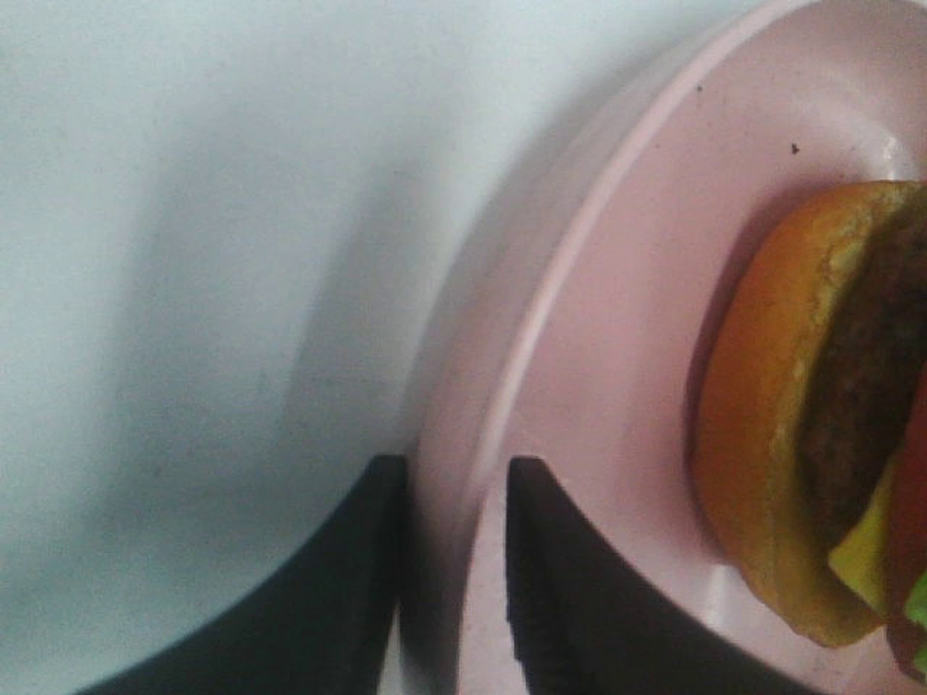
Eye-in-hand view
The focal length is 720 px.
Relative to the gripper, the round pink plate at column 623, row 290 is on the right.
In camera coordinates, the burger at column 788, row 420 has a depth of 130 mm.
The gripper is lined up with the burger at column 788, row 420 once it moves 58 mm right and 9 mm up.
